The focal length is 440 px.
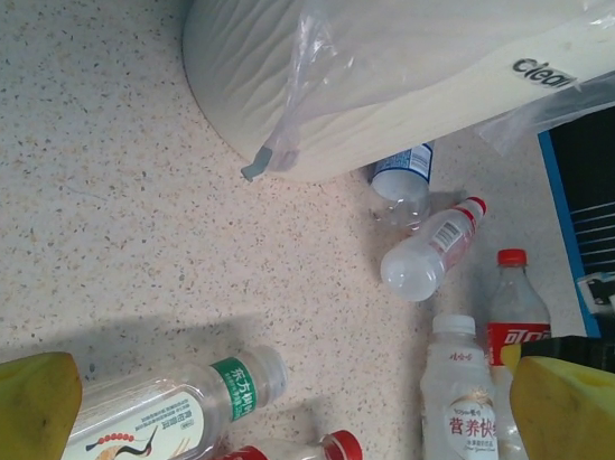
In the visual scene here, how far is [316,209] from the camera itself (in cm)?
42.1

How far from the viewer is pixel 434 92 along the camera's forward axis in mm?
235

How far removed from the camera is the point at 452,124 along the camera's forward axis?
28.8 cm

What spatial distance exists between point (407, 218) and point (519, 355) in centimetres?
17.4

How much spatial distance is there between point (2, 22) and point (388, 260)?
363mm

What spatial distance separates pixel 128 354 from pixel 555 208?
69.9 centimetres

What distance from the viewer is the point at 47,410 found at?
0.081 metres

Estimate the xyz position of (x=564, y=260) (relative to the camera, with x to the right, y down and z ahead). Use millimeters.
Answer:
(406, 48, 706)

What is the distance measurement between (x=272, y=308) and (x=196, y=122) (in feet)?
0.556

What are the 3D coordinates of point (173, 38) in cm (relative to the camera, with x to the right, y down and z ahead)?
(-11.6, -16.6, 36.6)

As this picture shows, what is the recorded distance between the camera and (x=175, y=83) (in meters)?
0.358

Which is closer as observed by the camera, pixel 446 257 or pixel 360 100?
pixel 360 100

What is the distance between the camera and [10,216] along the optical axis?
26.6 cm

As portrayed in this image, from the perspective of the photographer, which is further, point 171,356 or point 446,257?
point 446,257

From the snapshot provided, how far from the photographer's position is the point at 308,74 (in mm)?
244

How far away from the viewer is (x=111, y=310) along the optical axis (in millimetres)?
291

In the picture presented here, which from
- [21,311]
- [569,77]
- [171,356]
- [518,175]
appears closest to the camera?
[569,77]

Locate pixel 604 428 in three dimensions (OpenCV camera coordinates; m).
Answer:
(0.046, 0.031, 0.070)

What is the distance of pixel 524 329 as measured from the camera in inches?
18.64

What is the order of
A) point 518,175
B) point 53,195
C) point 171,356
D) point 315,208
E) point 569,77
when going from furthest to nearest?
point 518,175, point 315,208, point 171,356, point 53,195, point 569,77

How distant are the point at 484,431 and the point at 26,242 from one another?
394mm

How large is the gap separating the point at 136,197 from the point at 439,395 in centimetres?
32.0

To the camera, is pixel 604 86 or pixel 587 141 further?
pixel 587 141
